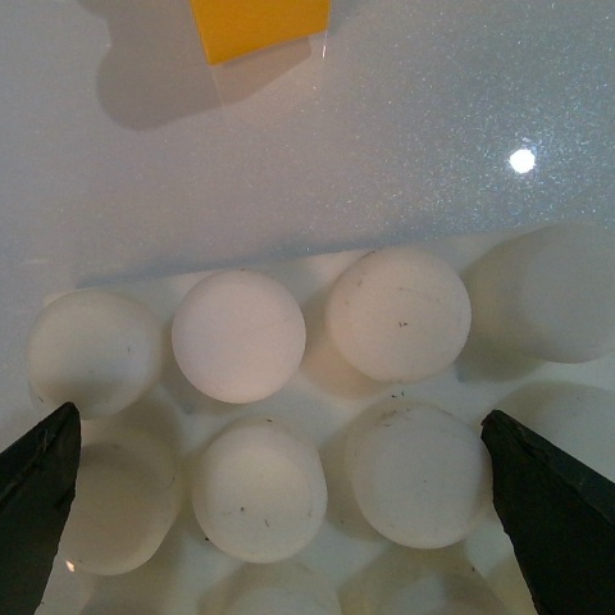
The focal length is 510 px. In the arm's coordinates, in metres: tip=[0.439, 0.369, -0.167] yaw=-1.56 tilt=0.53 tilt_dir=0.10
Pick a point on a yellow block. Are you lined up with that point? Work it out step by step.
Yellow block: pixel (236, 28)
Spot straight below the gripper: (278, 428)
Error right in the picture: about -0.011 m
Error up in the picture: about 0.088 m
Picture right, in the arm's axes = (cos(yaw), sin(yaw)) = (cos(-1.56), sin(-1.56)) = (0.011, -1.000)
Picture up, in the arm's axes = (-sin(yaw), cos(yaw)) = (1.000, 0.011)
Move = error right * picture right + error up * picture up = -0.011 * (0.011, -1.000) + 0.088 * (1.000, 0.011) = (0.088, 0.012) m
Goal = tip + move = (0.439, 0.369) + (0.088, 0.012) = (0.527, 0.381) m
Distance to move = sqrt(0.088^2 + 0.012^2) = 0.089 m
Lined up (within 0.02 m)? 0.089 >= 0.02, so no
